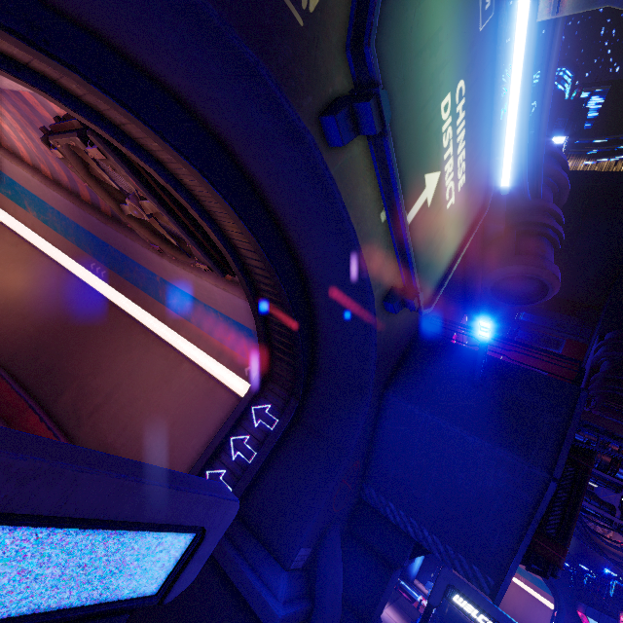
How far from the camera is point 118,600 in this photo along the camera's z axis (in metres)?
2.20

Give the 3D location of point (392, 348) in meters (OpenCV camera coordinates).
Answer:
(2.69, 1.21, 10.33)

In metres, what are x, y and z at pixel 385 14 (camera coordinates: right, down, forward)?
(1.07, -4.28, 4.49)

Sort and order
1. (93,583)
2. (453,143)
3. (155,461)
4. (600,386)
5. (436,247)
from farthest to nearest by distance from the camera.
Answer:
(600,386)
(155,461)
(436,247)
(453,143)
(93,583)

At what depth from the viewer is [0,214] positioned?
21.7 meters

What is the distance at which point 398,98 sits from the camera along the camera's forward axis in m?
5.33

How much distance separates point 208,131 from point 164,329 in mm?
14050

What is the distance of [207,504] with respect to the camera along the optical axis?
2539mm

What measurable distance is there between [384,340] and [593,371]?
65.2 meters

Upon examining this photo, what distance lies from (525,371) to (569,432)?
75.9 inches

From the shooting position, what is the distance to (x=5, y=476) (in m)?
1.43

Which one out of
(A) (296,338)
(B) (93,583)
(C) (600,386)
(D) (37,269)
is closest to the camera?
(B) (93,583)

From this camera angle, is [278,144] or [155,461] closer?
[278,144]

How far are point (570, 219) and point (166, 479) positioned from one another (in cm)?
8018

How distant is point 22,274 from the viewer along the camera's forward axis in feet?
66.3

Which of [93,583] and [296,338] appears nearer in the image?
[93,583]

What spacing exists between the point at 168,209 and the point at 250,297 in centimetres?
386

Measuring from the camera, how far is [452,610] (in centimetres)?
4338

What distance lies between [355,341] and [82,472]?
27.9ft

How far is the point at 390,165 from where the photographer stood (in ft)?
18.3

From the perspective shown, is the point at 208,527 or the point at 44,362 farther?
the point at 44,362

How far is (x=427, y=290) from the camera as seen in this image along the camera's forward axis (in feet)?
30.6

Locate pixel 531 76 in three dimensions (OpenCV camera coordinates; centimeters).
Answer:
(543, -581, 770)
